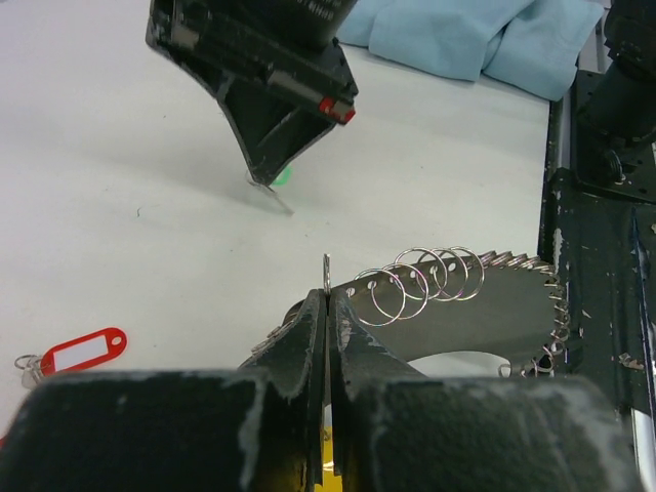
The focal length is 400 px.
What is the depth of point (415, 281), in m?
0.173
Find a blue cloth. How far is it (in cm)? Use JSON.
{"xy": [525, 43], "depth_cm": 42.1}
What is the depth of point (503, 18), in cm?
42.0
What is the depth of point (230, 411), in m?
0.032
